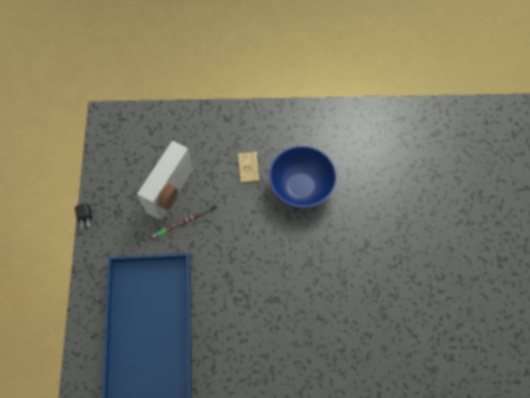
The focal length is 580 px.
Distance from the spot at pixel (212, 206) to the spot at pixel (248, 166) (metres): 0.113 m
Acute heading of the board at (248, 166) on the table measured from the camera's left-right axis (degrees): 85 degrees
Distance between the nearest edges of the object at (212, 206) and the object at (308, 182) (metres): 0.114 m
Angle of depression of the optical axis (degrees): 67 degrees
